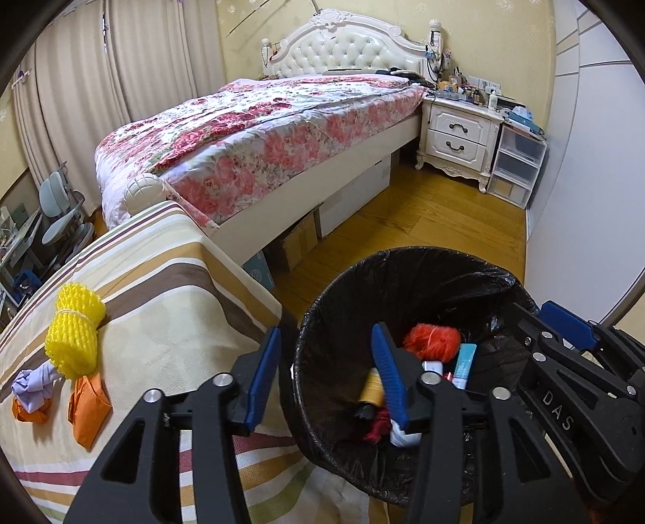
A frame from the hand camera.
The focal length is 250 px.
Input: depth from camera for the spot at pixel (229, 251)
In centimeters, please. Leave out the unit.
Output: 65.9
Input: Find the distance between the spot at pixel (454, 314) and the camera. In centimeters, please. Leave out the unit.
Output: 29.6
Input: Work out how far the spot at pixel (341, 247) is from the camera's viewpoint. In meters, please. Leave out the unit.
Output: 1.086
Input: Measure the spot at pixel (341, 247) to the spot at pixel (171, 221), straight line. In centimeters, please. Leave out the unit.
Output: 87.9
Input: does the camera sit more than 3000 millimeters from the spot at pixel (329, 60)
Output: No.
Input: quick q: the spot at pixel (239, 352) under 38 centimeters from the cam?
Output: Yes.
